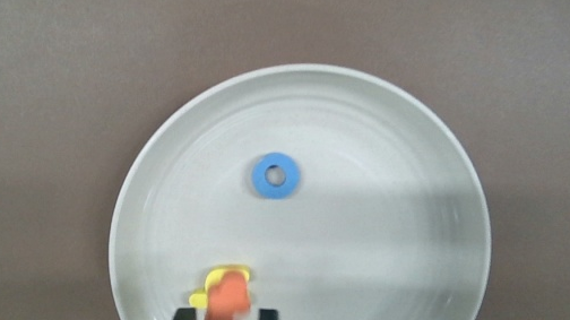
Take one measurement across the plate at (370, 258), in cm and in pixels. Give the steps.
Real span ≈ 19.6 cm
Edge pixels: (111, 278), (484, 200)
Apparent span = √((484 - 111)² + (278 - 200)²) = 381 px
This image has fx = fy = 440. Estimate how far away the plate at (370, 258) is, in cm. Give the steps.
Distance = focal length · real span / apparent span = 440 · 19.6 / 381 = 22.6 cm
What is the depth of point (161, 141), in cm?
21.6
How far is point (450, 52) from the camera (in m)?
0.24
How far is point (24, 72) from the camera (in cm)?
23.0
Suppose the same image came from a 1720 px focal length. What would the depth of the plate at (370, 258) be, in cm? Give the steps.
Distance = focal length · real span / apparent span = 1720 · 19.6 / 381 = 88.5 cm
